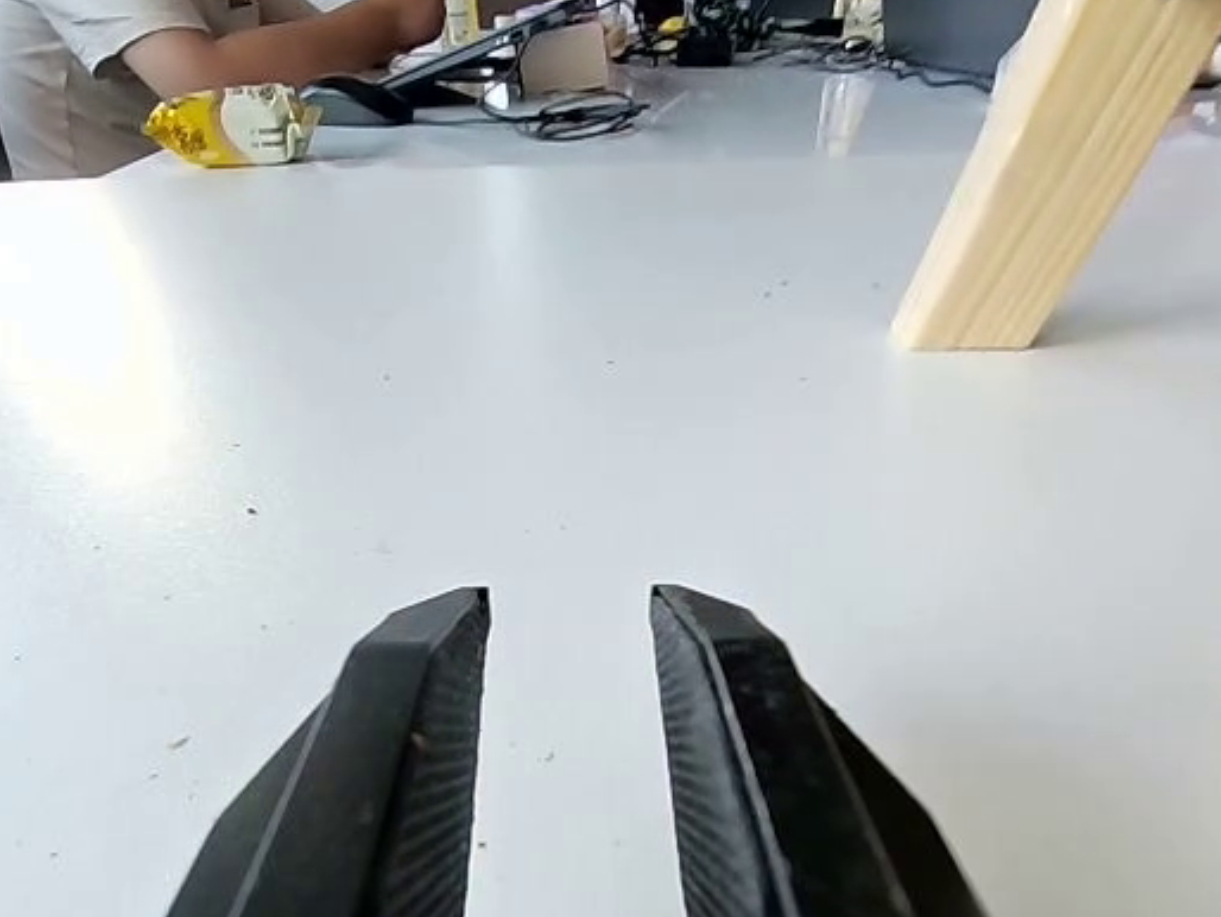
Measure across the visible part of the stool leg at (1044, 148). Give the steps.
True span ≈ 3.9 cm
Edges: (986, 119), (1129, 190)
Span in the image = sqrt((1129 - 986)^2 + (190 - 119)^2) = 160 px
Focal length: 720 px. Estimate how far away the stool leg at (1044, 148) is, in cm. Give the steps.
Distance from the camera = focal length * true span / span in the image = 720 * 3.9 / 160 = 17.6 cm
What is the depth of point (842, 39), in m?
1.143
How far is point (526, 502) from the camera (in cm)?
17.1
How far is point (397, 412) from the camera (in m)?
0.207
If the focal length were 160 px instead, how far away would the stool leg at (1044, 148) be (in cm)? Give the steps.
Distance from the camera = focal length * true span / span in the image = 160 * 3.9 / 160 = 3.9 cm
